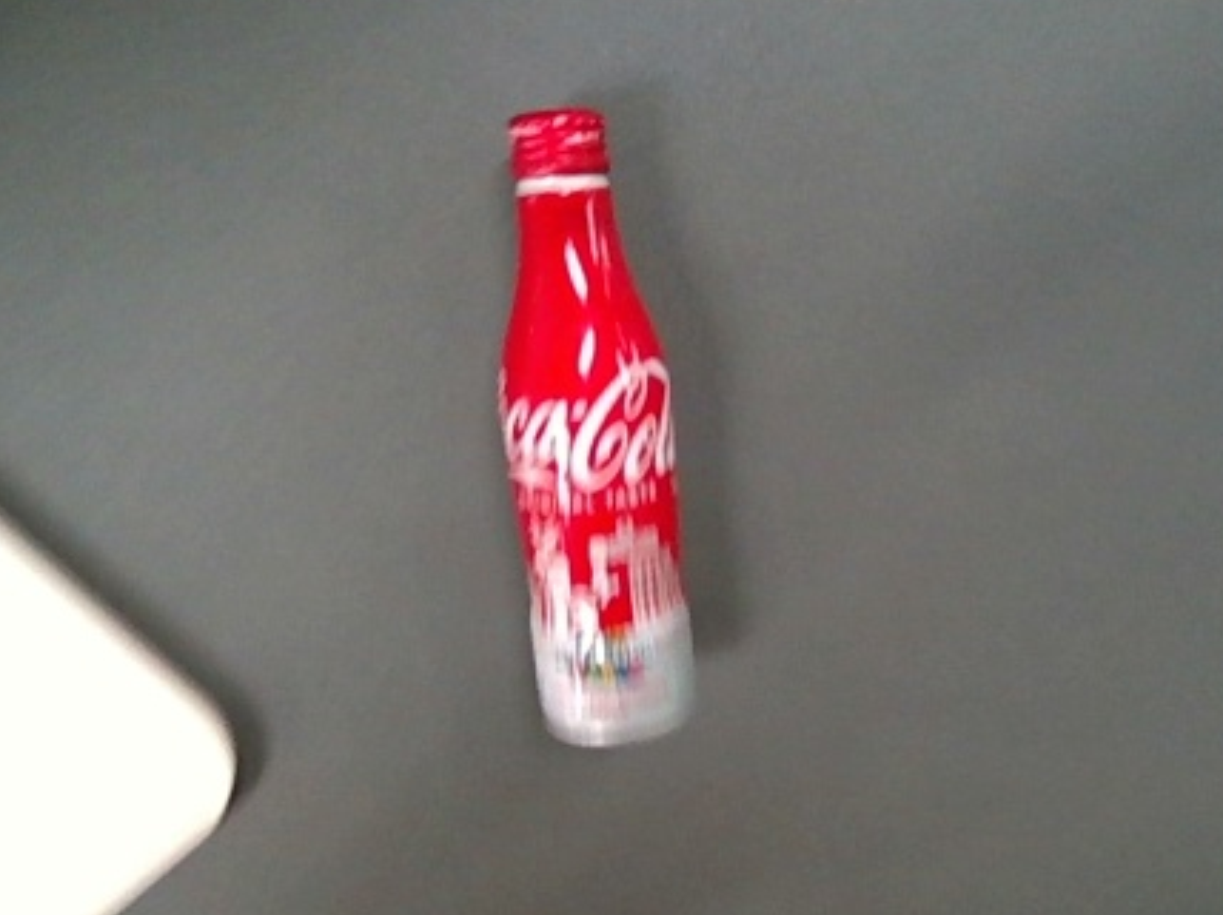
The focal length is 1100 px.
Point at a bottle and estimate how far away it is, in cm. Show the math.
Pixel: (588, 440)
Edges: (560, 109), (614, 745)
Apparent size = sqrt((614 - 560)**2 + (745 - 109)**2) = 638 px
True size ~ 19.0 cm
Distance = focal length * true size / apparent size = 1100 * 19.0 / 638 = 32.8 cm
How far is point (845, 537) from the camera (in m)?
0.382
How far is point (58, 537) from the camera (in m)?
0.357
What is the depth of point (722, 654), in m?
0.393
